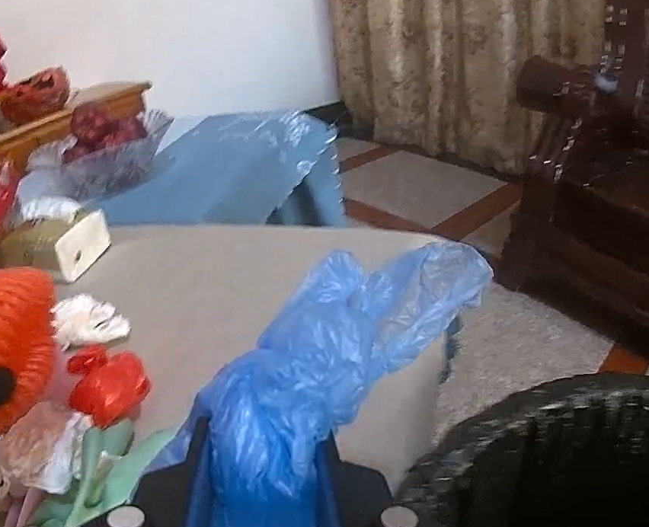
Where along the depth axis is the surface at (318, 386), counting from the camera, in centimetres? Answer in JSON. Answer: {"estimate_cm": 10.8}
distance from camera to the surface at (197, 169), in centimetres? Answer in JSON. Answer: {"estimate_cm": 75.0}
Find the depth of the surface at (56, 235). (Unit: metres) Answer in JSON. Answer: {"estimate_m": 0.454}
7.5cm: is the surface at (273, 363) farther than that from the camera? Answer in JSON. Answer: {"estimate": true}
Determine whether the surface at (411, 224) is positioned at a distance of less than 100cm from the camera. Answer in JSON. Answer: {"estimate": false}
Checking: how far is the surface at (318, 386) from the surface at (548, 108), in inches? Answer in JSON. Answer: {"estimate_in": 43.3}
